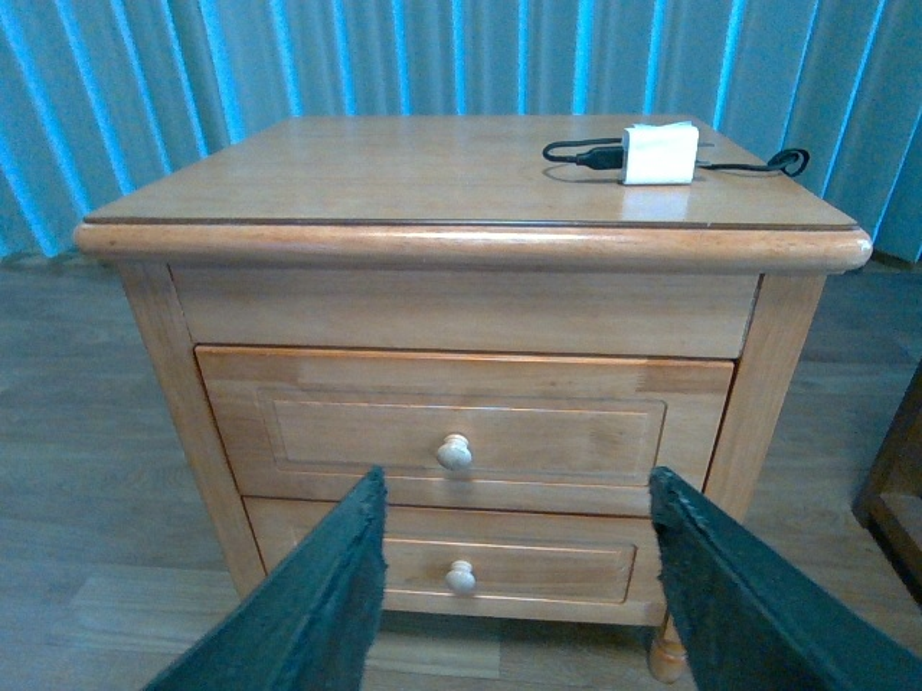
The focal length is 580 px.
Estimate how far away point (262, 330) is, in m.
0.39
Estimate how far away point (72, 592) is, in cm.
70.4
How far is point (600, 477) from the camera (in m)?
0.44
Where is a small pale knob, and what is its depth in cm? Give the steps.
Pixel: (455, 452)
Opposite edges: (454, 434), (454, 470)
Size in pixels = 470 − 434 = 36 px
Actual size ≈ 2.7 cm
Depth = focal length × actual size ÷ size in pixels = 580 × 2.7 ÷ 36 = 43.5 cm
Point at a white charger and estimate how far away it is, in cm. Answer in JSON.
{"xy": [660, 153], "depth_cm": 38.9}
